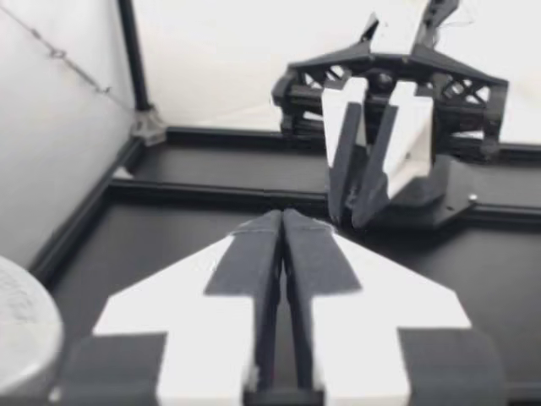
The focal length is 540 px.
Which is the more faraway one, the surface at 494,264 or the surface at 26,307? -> surface at 494,264
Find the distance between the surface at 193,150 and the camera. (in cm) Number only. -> 67
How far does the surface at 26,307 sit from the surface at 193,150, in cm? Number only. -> 50
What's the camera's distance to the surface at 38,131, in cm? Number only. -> 54
